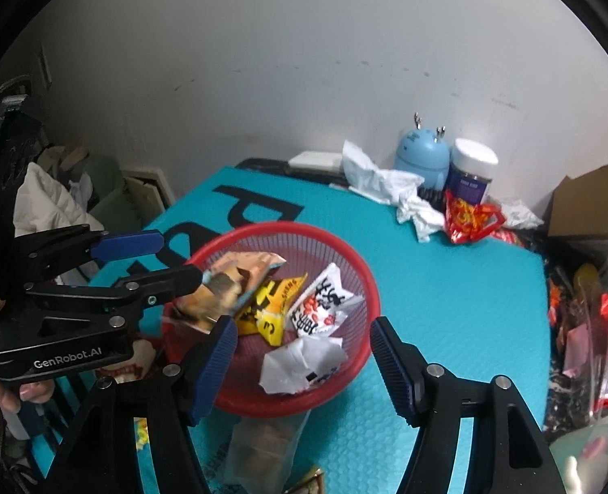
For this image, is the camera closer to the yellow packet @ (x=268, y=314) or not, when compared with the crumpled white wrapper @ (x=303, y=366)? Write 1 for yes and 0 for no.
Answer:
0
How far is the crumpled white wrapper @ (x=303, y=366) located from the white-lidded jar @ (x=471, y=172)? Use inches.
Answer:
12.6 in.
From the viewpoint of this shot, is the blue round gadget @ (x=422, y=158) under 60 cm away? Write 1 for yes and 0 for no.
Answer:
1
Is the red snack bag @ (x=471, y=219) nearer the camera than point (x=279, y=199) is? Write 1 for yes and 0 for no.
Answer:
1
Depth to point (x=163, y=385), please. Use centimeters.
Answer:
6.2 cm.
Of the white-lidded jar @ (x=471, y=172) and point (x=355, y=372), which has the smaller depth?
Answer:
Point (x=355, y=372).
